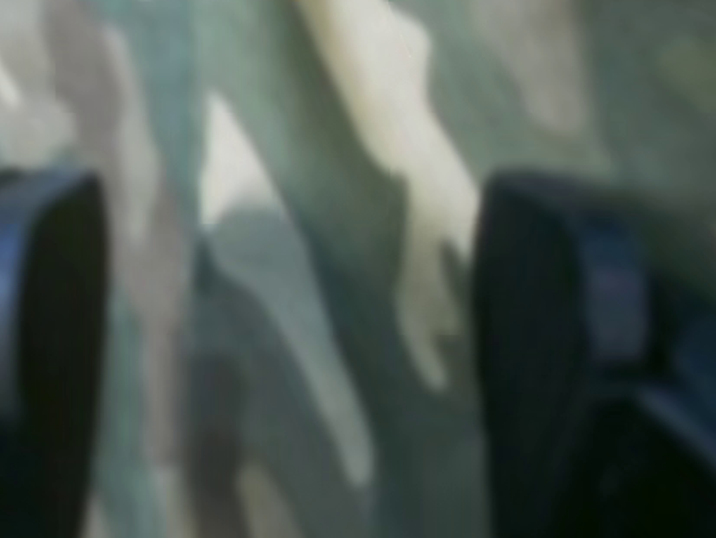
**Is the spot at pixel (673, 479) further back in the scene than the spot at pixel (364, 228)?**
no

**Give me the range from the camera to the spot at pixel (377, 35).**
The camera is separated from the spot at pixel (377, 35) by 0.099 m.

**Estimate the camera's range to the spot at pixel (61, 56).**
The distance between the lens and the spot at pixel (61, 56) is 0.112 m.

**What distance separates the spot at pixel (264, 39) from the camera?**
The distance between the lens and the spot at pixel (264, 39) is 0.103 m.

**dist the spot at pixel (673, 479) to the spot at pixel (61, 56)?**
The 3D distance between the spot at pixel (673, 479) and the spot at pixel (61, 56) comes to 0.083 m.

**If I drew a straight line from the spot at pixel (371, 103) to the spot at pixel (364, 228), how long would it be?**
Between the spot at pixel (371, 103) and the spot at pixel (364, 228), the distance is 0.013 m.

